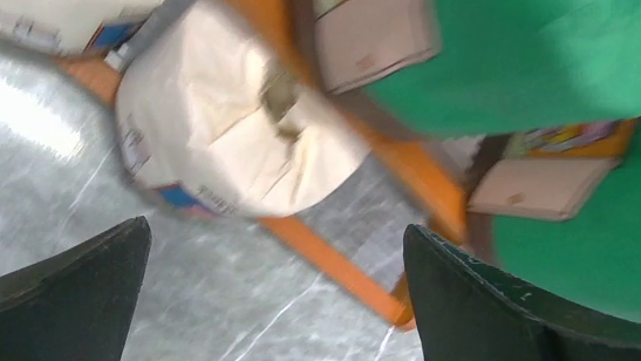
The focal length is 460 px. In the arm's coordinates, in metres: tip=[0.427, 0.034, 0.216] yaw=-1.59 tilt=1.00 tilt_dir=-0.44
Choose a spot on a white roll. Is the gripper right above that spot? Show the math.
White roll: at (222, 133)
Where the gripper would land: (128, 200)
Gap right in the picture ≈ 0.008 m
Gap up in the picture ≈ 0.037 m
Picture right, in the arm's axes = (cos(yaw), sin(yaw)) = (cos(-1.59), sin(-1.59)) = (-0.019, -1.000)
Picture up, in the arm's axes = (-sin(yaw), cos(yaw)) = (1.000, -0.019)
Move = gap right · picture right + gap up · picture up = 0.008 · (-0.019, -1.000) + 0.037 · (1.000, -0.019) = (0.037, -0.009) m
New position = tip + move = (0.427, 0.034) + (0.037, -0.009) = (0.464, 0.025) m
Distance to move = √(0.037² + (-0.009)²) = 0.038 m
Lined up (within 0.02 m)? 0.038 ≥ 0.02, so no
